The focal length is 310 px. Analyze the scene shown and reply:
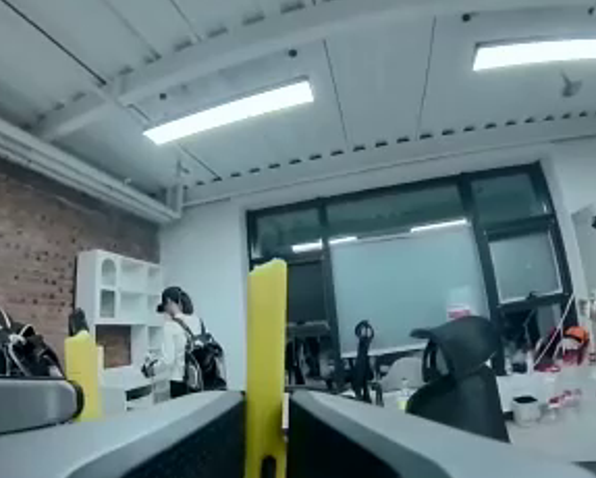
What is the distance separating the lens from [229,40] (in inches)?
62.92

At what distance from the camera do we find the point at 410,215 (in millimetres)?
3420

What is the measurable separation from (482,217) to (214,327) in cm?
318.9

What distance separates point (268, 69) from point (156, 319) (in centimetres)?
264.4

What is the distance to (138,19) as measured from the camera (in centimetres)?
141.6

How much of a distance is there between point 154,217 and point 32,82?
6.507 feet

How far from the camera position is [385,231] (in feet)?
11.281

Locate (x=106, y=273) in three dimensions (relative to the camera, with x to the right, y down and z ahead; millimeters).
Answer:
(-1707, 312, 2495)

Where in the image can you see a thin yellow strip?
(264,358)

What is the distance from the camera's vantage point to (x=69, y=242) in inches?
93.44

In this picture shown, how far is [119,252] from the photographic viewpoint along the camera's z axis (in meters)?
2.983

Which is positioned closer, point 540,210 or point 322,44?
point 322,44

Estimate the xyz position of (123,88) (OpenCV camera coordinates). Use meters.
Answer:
(-1.130, -0.997, 1.749)

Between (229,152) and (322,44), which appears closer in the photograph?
(322,44)

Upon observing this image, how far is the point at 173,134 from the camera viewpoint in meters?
1.946

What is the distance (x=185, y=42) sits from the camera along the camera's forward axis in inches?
64.98

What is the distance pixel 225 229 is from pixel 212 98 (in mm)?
1688

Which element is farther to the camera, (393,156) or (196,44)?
(393,156)
